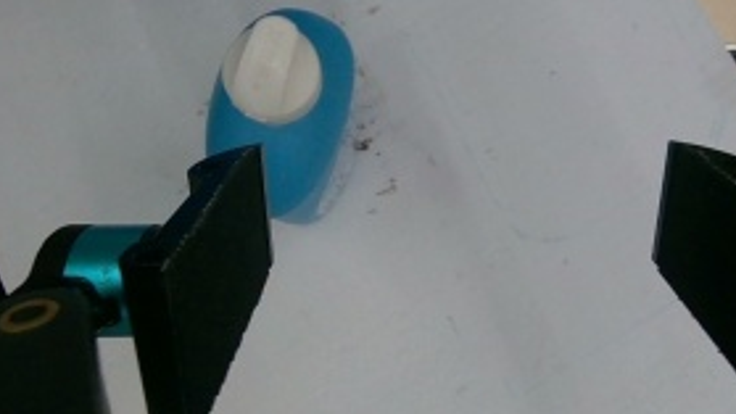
<question>Measure the width of the white cap @ (273, 67) from the image. Tell me briefly.</question>
<answer>The white cap @ (273, 67) is approximately 32 millimetres in width.</answer>
<question>What distance separates the white cap @ (273, 67) from the camera? Tell me briefly.</question>
<answer>Seen from the camera, the white cap @ (273, 67) lies at a depth of 186 millimetres.</answer>
